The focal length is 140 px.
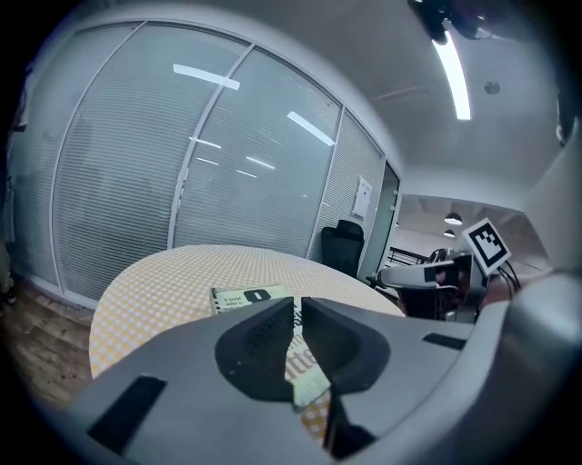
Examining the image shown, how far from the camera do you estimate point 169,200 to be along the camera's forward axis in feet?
2.086

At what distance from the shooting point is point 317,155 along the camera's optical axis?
112.2 cm

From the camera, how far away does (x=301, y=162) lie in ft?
3.451

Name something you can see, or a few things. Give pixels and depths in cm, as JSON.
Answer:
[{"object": "book", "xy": [247, 295], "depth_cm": 26.3}]

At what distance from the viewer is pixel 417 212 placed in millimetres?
3076

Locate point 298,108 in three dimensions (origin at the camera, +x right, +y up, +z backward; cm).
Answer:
(4.7, 103.8, -92.1)

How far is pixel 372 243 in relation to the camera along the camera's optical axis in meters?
2.425

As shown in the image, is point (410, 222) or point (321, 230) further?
point (410, 222)

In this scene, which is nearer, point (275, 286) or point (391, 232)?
point (275, 286)

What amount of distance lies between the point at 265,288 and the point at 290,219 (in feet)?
2.757

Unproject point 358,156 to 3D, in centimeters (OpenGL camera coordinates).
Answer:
(77.8, 89.6, -141.9)

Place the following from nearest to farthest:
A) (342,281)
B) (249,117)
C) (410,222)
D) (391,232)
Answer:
1. (342,281)
2. (249,117)
3. (391,232)
4. (410,222)

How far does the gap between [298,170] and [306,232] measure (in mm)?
536

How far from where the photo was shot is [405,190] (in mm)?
2228

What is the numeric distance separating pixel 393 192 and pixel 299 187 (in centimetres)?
233.6

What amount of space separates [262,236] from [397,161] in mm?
2749

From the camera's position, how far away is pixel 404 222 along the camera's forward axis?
3.546 m

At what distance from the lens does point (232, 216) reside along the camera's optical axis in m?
0.869
